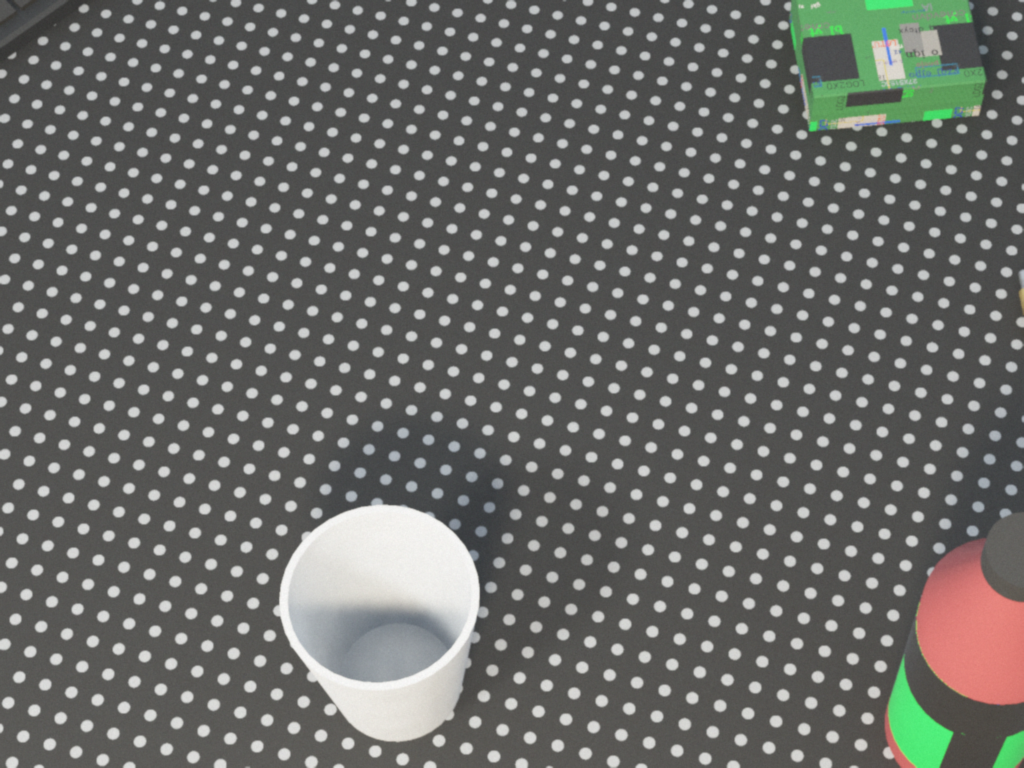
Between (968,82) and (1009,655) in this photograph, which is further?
(968,82)

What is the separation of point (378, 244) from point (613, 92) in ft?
0.475

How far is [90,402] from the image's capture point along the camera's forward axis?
1079mm

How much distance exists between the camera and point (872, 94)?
111.3 centimetres

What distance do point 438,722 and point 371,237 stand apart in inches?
9.98

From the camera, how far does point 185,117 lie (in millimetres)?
1154

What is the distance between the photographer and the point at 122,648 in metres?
1.020

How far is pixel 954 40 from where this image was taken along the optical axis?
1124mm

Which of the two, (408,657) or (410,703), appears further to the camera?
(408,657)

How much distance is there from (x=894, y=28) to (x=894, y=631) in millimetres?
307

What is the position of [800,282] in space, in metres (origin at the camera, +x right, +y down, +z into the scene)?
(0.138, -0.048, 1.097)

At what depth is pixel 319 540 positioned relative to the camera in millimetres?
941

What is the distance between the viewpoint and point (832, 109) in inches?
44.15

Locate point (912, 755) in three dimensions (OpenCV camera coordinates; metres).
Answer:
(0.168, 0.155, 0.961)

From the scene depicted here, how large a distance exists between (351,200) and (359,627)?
0.756 ft

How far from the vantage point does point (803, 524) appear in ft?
3.403

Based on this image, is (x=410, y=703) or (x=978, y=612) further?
(x=410, y=703)
